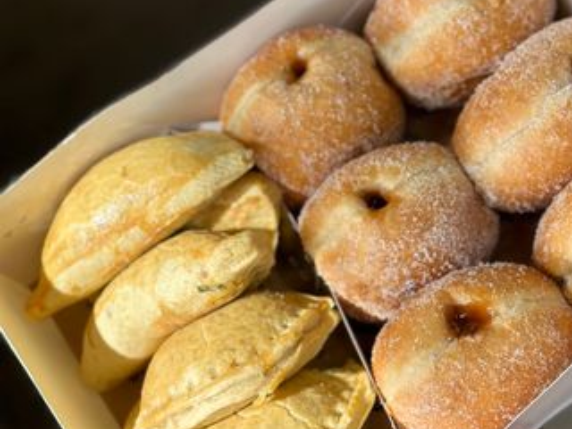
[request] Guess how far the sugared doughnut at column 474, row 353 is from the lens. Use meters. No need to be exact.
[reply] 0.65 m
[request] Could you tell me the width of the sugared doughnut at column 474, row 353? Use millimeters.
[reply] 80 mm
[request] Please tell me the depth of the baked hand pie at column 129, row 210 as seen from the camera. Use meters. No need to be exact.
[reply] 0.68 m
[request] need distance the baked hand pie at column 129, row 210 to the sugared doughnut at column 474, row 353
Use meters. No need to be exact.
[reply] 0.15 m
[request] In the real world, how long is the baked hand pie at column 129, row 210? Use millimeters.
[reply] 105 mm
